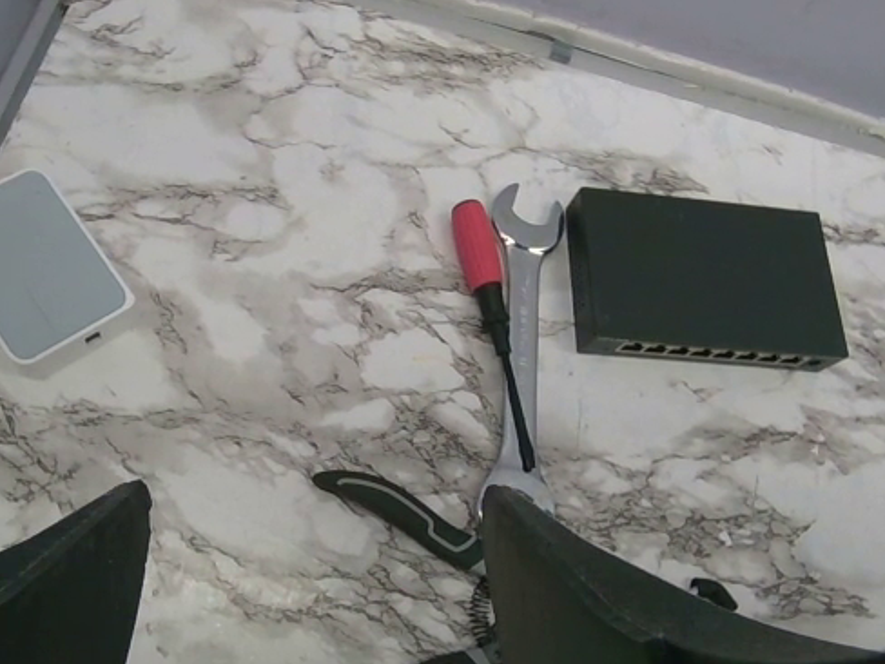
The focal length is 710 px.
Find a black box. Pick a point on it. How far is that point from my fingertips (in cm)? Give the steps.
Where the fingertips would meet: at (314, 501), depth ≈ 14.9 cm
Black box: at (693, 280), depth ≈ 41.6 cm
Ahead = object depth − fingertip depth = 41.6 − 14.9 = 26.7 cm
Right of the fingertips ≈ 21.1 cm
Down from the fingertips ≈ -9.6 cm
Straight-line distance = √(ahead² + right² + down²) = √(26.7² + 21.1² + (-9.6)²) = 35.4 cm
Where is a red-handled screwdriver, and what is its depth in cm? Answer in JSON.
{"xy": [476, 240], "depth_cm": 41.7}
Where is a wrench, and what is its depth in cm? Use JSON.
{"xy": [528, 240], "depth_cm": 43.1}
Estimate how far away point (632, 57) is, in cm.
50.8
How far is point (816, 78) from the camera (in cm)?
51.1
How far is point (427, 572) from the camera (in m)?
0.366
